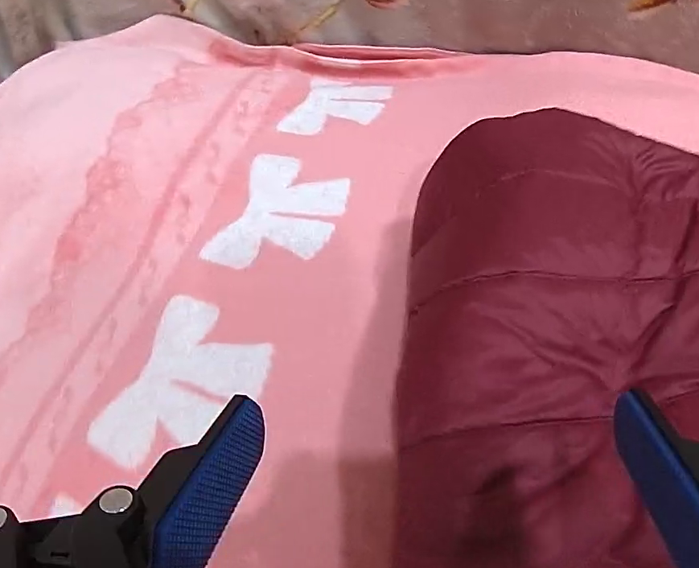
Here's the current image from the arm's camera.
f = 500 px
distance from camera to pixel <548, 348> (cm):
16.6
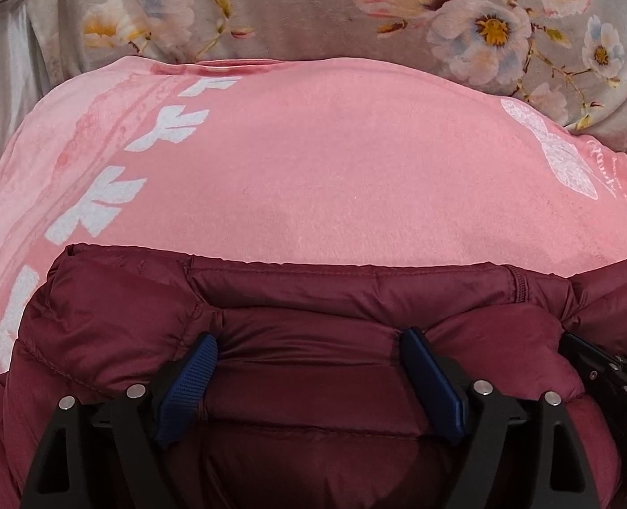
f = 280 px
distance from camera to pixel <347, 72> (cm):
34.5
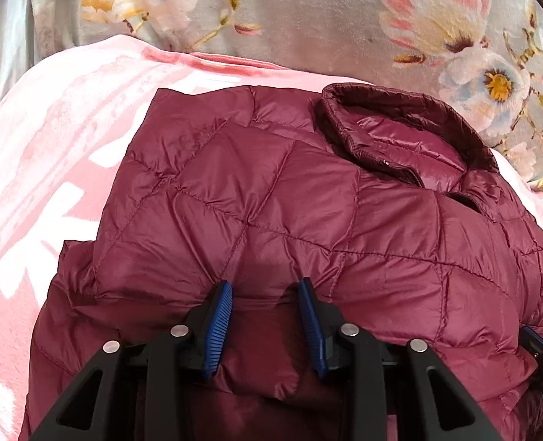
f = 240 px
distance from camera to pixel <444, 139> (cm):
23.0
